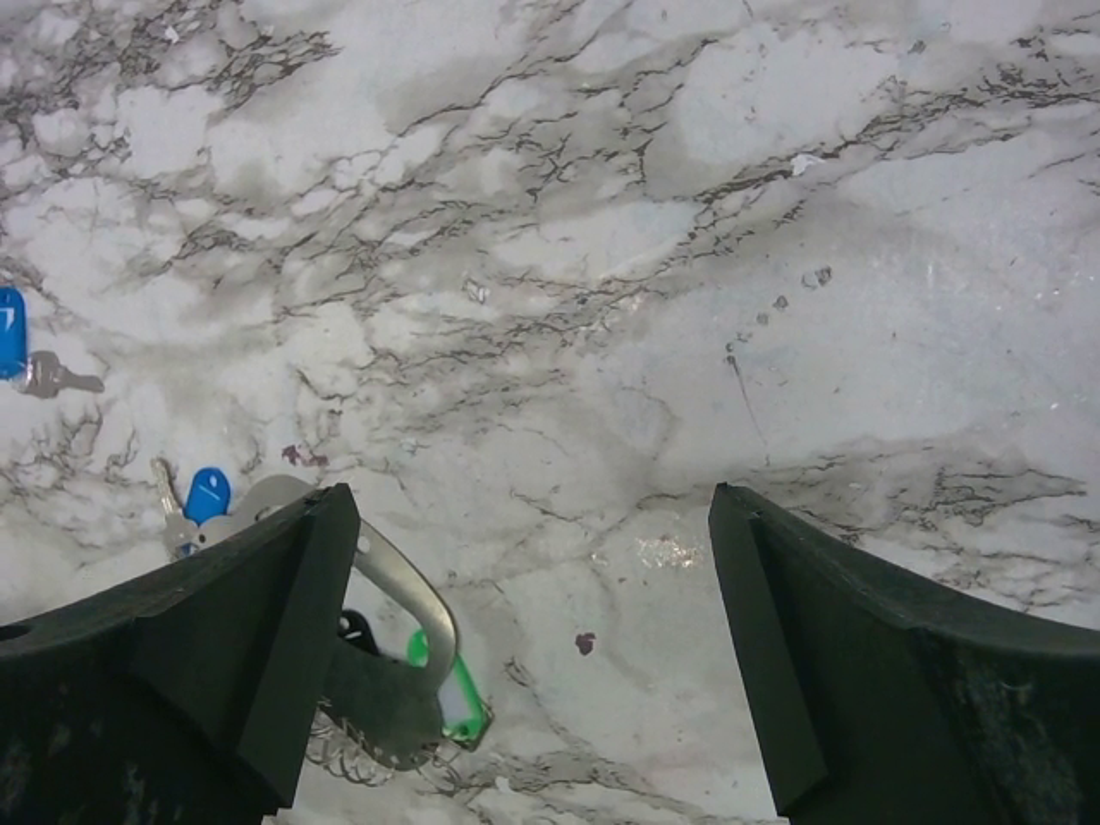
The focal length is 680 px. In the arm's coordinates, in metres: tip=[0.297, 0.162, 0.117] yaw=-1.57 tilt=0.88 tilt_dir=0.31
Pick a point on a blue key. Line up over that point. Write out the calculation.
Blue key: at (12, 310)
Going straight down, the gripper lands at: (640, 456)
Offset right in the image ~ -0.334 m
Offset up in the image ~ 0.071 m
Image right, in the arm's axes = (cos(yaw), sin(yaw)) = (cos(-1.57), sin(-1.57)) = (0.001, -1.000)
Image up, in the arm's axes = (-sin(yaw), cos(yaw)) = (1.000, 0.001)
Move = offset right * image right + offset up * image up = -0.334 * (0.001, -1.000) + 0.071 * (1.000, 0.001) = (0.071, 0.334) m
Target = tip + move = (0.297, 0.162) + (0.071, 0.334) = (0.368, 0.496) m
Length of the move = sqrt(0.071**2 + 0.334**2) = 0.341 m
Lined up before moving (within 0.02 m)? 0.341 >= 0.02, so no
